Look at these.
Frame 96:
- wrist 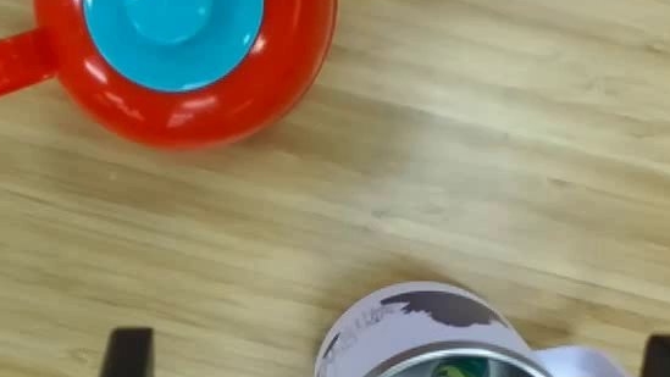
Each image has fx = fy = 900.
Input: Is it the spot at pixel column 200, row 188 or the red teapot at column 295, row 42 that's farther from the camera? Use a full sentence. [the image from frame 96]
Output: Looking at the spot at pixel column 200, row 188 and the red teapot at column 295, row 42, the one further back is the spot at pixel column 200, row 188.
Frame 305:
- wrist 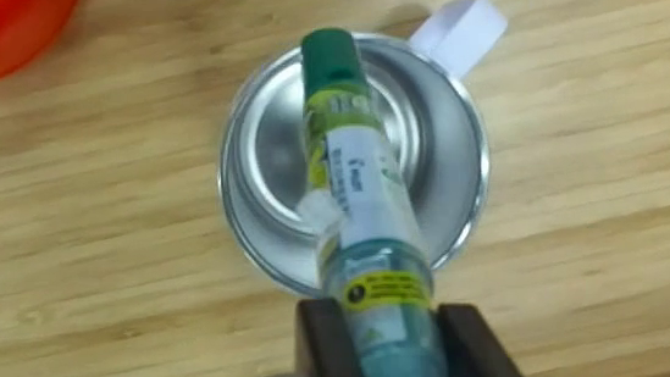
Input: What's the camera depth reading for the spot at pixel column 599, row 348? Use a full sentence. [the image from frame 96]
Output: The distance between the lens and the spot at pixel column 599, row 348 is 0.397 metres.
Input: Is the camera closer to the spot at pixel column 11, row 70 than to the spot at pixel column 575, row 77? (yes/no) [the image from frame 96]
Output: yes
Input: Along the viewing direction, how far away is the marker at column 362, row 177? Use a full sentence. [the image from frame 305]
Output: The photo places the marker at column 362, row 177 at a depth of 0.193 metres.
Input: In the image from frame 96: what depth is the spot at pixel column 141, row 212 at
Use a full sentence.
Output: Measured from the camera, the spot at pixel column 141, row 212 is 0.377 metres away.
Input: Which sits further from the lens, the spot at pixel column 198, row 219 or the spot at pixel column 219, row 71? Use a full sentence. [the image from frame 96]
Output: Of the pair the spot at pixel column 219, row 71 and the spot at pixel column 198, row 219, the one farther out is the spot at pixel column 198, row 219.
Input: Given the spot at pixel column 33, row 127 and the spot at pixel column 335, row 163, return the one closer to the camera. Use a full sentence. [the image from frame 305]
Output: From the camera's viewpoint, the closer of the spot at pixel column 33, row 127 and the spot at pixel column 335, row 163 is the spot at pixel column 335, row 163.
